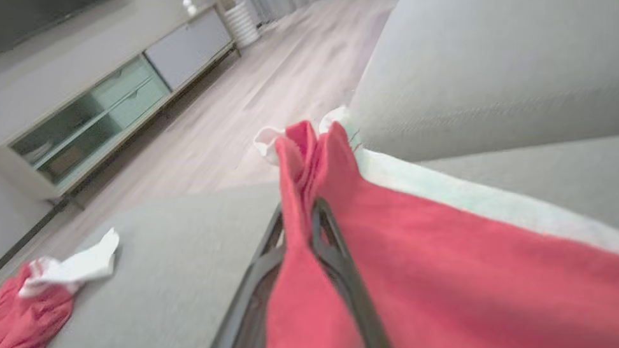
[request] The spot at column 412, row 153: less than 20 cm from camera? Reply YES or NO.
[reply] NO
[request] The spot at column 111, row 189: less than 81 cm from camera? Reply YES or NO.
[reply] NO
[request] The spot at column 108, row 199: less than 69 cm from camera? Reply YES or NO.
[reply] NO
[request] The spot at column 551, row 93: less than 15 cm from camera? Reply YES or NO.
[reply] NO
[request] The spot at column 514, row 69: less than 20 cm from camera? Reply YES or NO.
[reply] NO
[request] The spot at column 4, row 227: less than 94 cm from camera? Reply YES or NO.
[reply] NO
